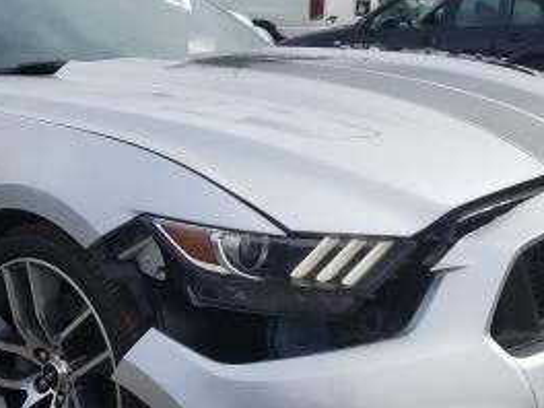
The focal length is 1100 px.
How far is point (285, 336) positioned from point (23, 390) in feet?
3.00

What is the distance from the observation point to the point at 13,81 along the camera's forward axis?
3081 millimetres

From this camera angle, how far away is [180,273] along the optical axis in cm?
223

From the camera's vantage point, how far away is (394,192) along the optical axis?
89.7 inches

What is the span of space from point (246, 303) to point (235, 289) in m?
0.04

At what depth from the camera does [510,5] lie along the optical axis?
34.7 feet

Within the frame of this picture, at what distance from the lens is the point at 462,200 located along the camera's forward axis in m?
2.29

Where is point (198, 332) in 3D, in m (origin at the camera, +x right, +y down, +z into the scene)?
(-0.15, 0.26, 2.21)

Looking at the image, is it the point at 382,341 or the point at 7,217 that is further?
the point at 7,217

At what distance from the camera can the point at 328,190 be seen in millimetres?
2268

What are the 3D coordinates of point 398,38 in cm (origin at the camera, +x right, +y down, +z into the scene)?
(124, -164, 1102)

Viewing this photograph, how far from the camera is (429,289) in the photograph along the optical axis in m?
2.20

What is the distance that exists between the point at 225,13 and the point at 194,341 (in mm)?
2392

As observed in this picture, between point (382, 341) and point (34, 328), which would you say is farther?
point (34, 328)

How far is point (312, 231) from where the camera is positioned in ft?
7.20

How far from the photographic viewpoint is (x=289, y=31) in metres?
16.0

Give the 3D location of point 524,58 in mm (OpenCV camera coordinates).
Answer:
(2308, -1339, 10426)

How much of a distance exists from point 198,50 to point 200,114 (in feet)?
3.99

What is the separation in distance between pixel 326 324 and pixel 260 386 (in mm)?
185

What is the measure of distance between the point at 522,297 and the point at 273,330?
51cm
